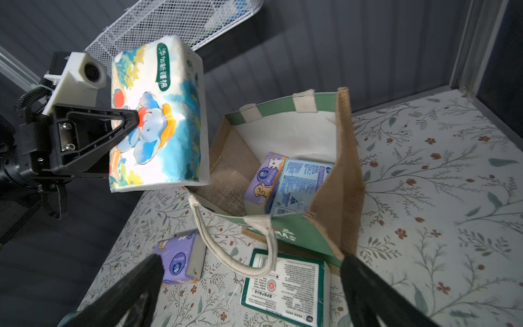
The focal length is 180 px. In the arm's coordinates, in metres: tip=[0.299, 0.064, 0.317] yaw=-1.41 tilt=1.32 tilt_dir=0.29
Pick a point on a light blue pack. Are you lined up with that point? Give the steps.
Light blue pack: at (300, 183)
Spot straight below the gripper: below the image
Offset right in the image ≈ 0.007 m
Offset up in the image ≈ 0.182 m
Image right, in the arm's axes = (cos(yaw), sin(yaw)) = (cos(-1.41), sin(-1.41)) = (0.160, -0.987)
Image up, in the arm's axes = (-sin(yaw), cos(yaw)) = (0.987, 0.160)
Move = offset right × image right + offset up × image up = 0.007 × (0.160, -0.987) + 0.182 × (0.987, 0.160) = (0.181, 0.022) m
New position = tip + move = (0.299, 0.064) + (0.181, 0.022) = (0.480, 0.086) m
Distance to move = √(0.181² + 0.022²) = 0.182 m
Lined up (within 0.02 m)? 0.182 ≥ 0.02, so no
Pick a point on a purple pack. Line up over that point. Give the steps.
Purple pack: at (263, 178)
Spot straight below the gripper: below the image
Offset right in the image ≈ -0.067 m
Offset up in the image ≈ 0.228 m
Image right, in the arm's axes = (cos(yaw), sin(yaw)) = (cos(-1.41), sin(-1.41)) = (0.160, -0.987)
Image up, in the arm's axes = (-sin(yaw), cos(yaw)) = (0.987, 0.160)
Move = offset right × image right + offset up × image up = -0.067 × (0.160, -0.987) + 0.228 × (0.987, 0.160) = (0.214, 0.103) m
New position = tip + move = (0.299, 0.064) + (0.214, 0.103) = (0.513, 0.167) m
Distance to move = √(0.214² + 0.103²) = 0.237 m
Already lined up (within 0.02 m)? 0.237 ≥ 0.02, so no
